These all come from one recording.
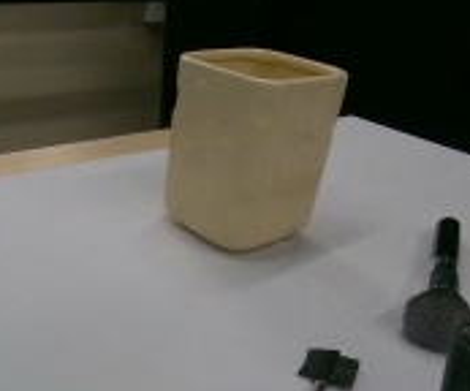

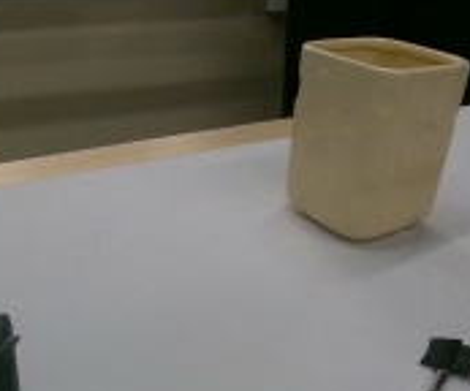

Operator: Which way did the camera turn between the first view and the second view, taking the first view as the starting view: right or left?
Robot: Left
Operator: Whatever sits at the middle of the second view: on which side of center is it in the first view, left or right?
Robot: Left
